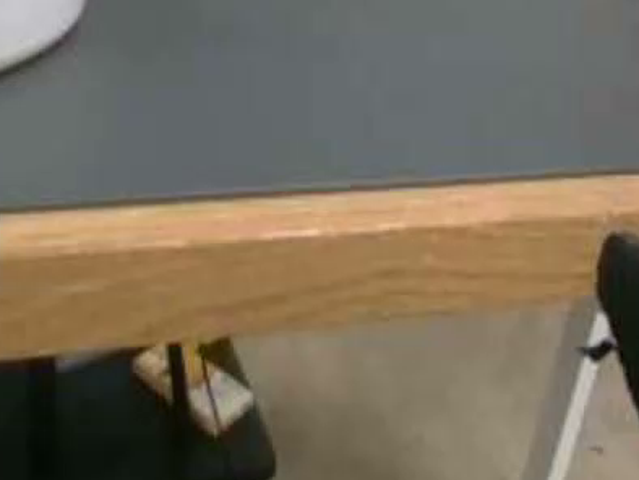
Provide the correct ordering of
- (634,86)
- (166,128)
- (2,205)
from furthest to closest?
1. (634,86)
2. (166,128)
3. (2,205)

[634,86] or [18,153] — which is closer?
[18,153]

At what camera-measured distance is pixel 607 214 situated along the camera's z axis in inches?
10.33

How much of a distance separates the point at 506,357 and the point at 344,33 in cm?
142.3

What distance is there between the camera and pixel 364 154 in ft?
0.857

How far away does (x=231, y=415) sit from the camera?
131.2cm

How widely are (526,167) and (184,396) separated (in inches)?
43.24

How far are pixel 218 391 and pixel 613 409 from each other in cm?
80.5

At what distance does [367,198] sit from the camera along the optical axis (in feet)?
0.798

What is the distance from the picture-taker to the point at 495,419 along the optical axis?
1538 mm

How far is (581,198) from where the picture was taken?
0.265m

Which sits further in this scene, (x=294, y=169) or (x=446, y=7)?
(x=446, y=7)

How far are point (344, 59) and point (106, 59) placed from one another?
95mm

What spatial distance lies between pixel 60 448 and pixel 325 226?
1.086 meters

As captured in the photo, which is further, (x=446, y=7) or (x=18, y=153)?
(x=446, y=7)

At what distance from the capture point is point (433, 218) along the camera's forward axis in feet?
0.798

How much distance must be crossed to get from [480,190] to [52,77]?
0.490ft

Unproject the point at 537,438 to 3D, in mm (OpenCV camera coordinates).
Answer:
(337, 233, 1279)

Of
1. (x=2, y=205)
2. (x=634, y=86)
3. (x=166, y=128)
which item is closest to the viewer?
(x=2, y=205)

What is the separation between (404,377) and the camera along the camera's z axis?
158.7cm

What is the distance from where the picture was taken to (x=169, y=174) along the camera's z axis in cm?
23.3

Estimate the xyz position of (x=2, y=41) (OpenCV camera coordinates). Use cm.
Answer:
(-10.6, -5.0, 25.6)

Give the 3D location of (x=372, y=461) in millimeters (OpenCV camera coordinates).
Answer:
(88, 288, 1391)
